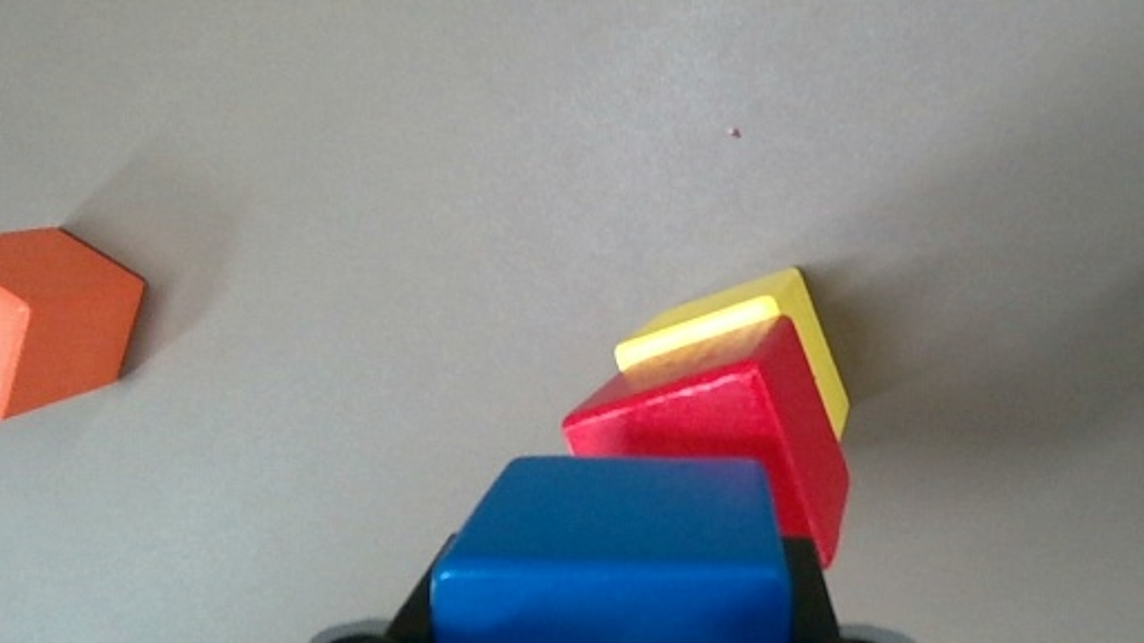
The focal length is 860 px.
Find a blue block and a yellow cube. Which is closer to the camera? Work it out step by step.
Blue block: pixel (610, 595), depth ≈ 12.2 cm
Yellow cube: pixel (780, 294), depth ≈ 24.0 cm
Depths: 12.2 < 24.0
Answer: blue block
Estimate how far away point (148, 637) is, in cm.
37.4
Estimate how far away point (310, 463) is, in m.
0.34
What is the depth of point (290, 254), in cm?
32.1
